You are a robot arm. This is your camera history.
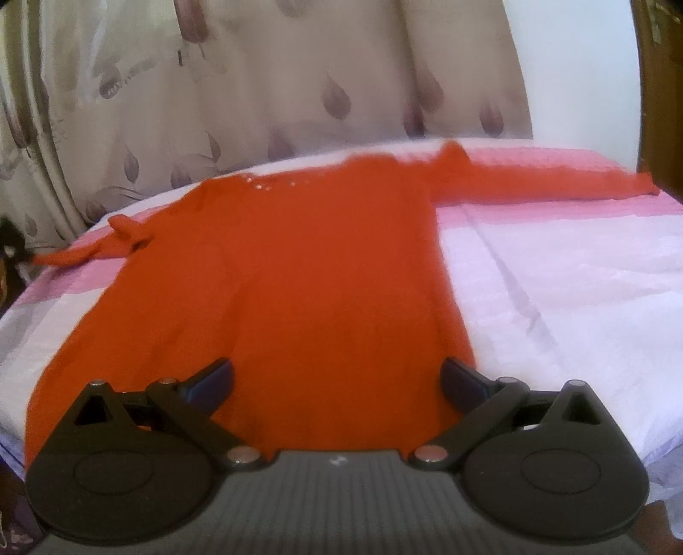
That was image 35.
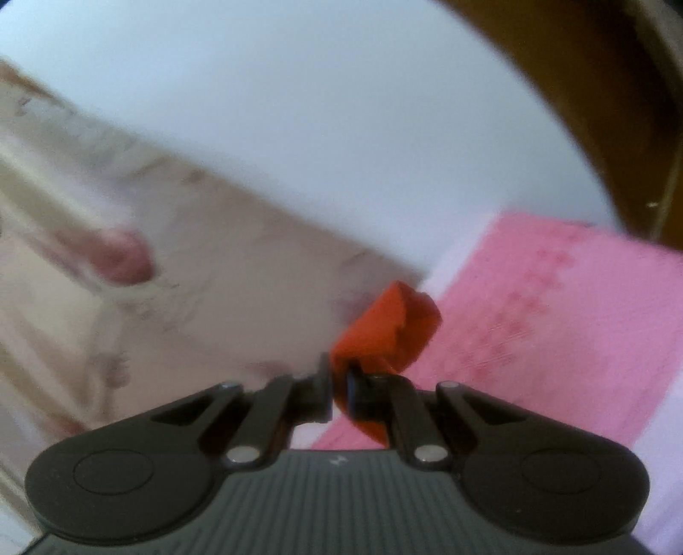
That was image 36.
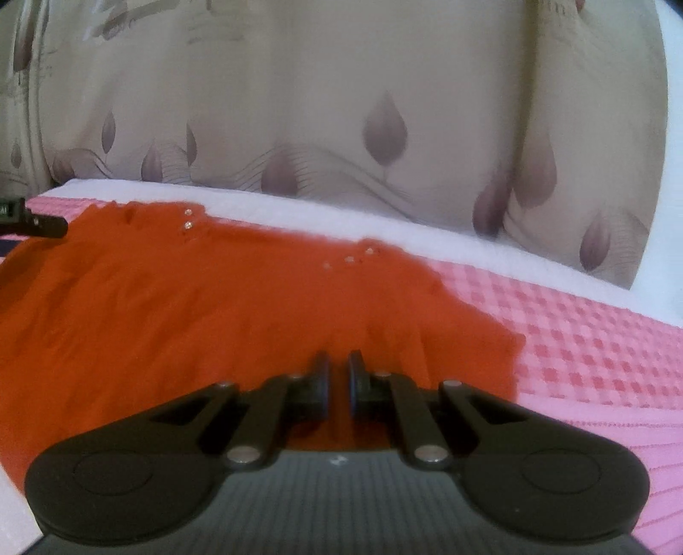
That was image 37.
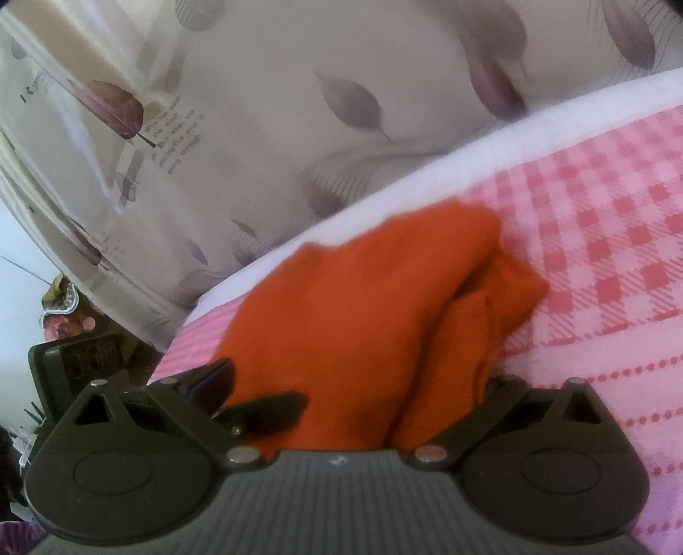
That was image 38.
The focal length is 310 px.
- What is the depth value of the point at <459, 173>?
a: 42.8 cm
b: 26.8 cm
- b
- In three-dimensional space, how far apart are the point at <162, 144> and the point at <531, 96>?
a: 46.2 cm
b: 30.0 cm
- a
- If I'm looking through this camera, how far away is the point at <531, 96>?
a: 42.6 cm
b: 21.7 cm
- b
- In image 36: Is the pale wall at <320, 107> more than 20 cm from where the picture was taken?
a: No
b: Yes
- b
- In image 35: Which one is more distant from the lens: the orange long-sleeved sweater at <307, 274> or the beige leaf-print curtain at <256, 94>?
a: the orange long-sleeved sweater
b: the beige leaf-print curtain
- b
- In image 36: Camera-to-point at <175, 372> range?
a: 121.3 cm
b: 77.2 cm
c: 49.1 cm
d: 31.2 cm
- c
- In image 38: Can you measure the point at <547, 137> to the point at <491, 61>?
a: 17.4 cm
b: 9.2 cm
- b
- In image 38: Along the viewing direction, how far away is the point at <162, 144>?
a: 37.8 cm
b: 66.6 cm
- a
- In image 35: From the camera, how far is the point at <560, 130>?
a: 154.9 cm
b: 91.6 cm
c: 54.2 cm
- c
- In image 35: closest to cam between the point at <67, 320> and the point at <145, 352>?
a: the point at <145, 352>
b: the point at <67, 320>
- a
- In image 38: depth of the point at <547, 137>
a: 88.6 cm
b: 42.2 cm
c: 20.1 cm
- c
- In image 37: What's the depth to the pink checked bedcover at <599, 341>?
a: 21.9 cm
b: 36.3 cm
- a
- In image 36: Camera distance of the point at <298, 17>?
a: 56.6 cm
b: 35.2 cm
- b
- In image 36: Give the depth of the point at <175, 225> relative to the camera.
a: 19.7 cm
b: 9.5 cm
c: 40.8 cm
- c
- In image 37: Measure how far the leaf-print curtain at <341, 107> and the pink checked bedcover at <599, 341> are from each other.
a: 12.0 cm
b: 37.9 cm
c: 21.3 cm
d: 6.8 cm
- b
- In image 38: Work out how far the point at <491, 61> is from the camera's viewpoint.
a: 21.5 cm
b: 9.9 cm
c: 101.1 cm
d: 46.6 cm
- a
